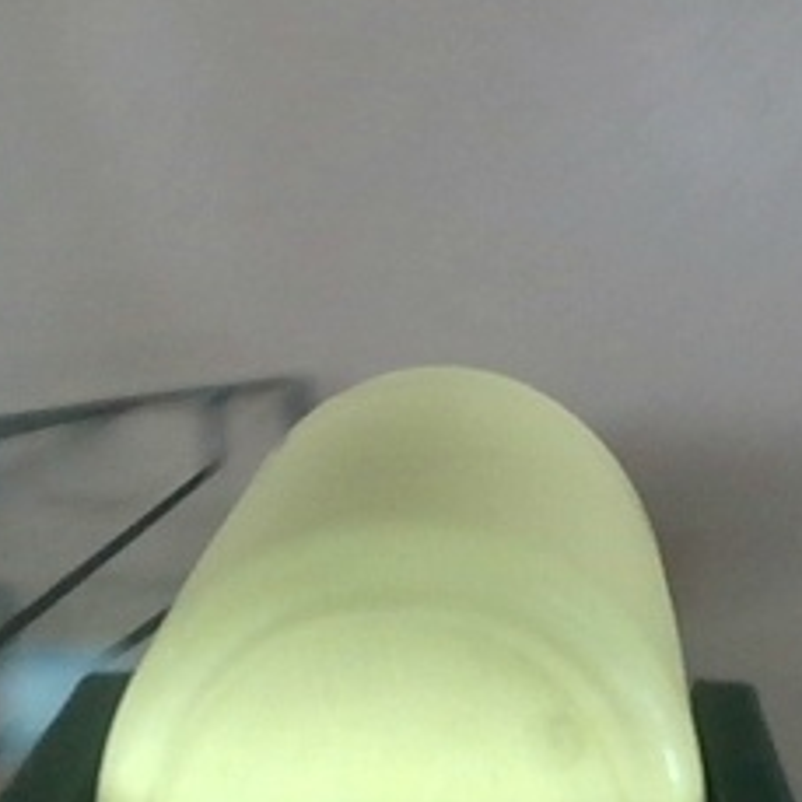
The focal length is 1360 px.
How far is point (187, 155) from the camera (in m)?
0.41
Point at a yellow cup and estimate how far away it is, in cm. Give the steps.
Position in the image: (404, 789)
Opposite edges: (113, 726), (688, 726)
Size in pixels = 688 - 113 = 575 px
Physical size: about 5.3 cm
Distance from the camera = focal length * physical size / size in pixels = 1360 * 5.3 / 575 = 12.5 cm
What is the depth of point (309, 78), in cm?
40.1
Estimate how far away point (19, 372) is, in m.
0.42
